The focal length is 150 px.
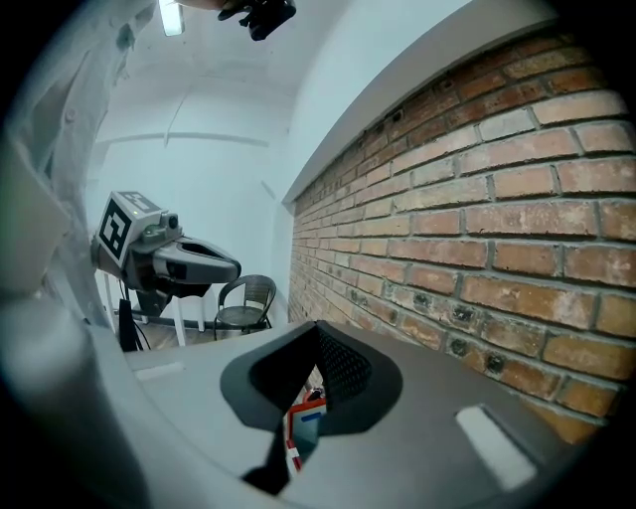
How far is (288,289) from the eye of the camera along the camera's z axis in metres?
1.503

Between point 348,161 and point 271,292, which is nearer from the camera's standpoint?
point 348,161

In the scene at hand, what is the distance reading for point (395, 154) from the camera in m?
0.373

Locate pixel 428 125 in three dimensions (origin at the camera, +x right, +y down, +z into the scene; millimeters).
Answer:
(275, -306, 259)

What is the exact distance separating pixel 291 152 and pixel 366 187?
928 millimetres

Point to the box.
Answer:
[303,423]

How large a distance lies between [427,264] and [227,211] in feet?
5.329

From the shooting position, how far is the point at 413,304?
0.302m

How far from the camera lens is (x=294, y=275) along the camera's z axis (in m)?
1.312

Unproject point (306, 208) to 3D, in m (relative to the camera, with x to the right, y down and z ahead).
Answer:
(-0.095, -0.310, 1.138)

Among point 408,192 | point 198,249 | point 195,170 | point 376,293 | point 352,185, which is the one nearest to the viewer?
point 198,249

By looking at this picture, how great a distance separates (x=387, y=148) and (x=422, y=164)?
0.522 feet

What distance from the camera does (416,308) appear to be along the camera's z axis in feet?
0.960

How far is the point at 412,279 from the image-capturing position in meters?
0.313

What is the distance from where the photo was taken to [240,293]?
139.4 cm

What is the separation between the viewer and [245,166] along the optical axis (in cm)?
139.0

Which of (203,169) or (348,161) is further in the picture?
(203,169)

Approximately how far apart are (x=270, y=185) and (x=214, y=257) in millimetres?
1527
